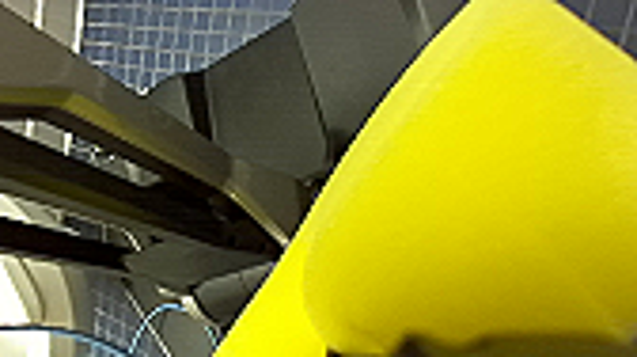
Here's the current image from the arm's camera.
larger camera distance the point at (233, 290) or the point at (96, 36):
point at (96, 36)
the point at (240, 131) camera range (cm):
49
measured depth of the point at (274, 123) (cm):
47
sensor-to-point at (248, 58) distance (cm):
51
